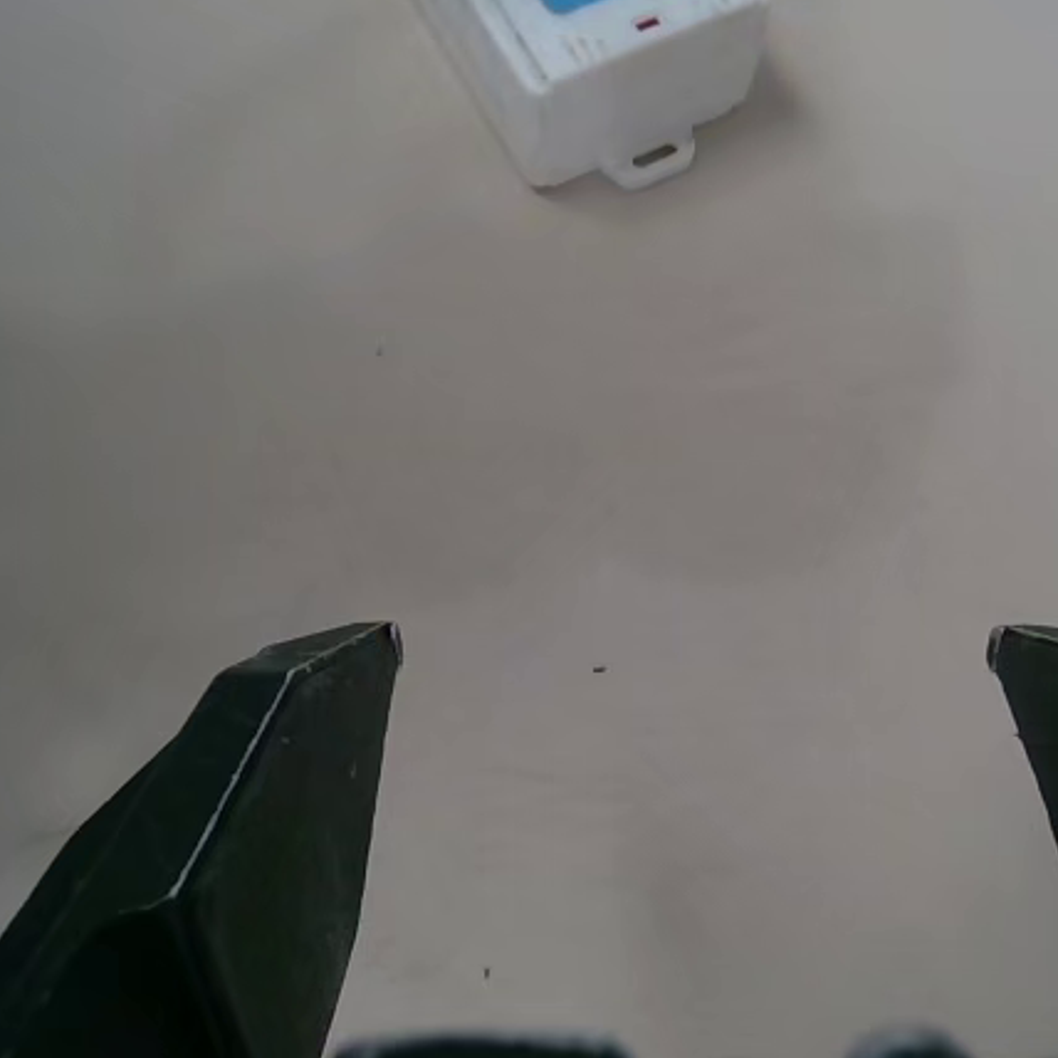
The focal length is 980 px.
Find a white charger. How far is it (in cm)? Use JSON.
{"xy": [596, 60], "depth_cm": 18.9}
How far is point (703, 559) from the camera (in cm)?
20.2
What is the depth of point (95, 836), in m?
0.06
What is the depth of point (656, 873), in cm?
17.9
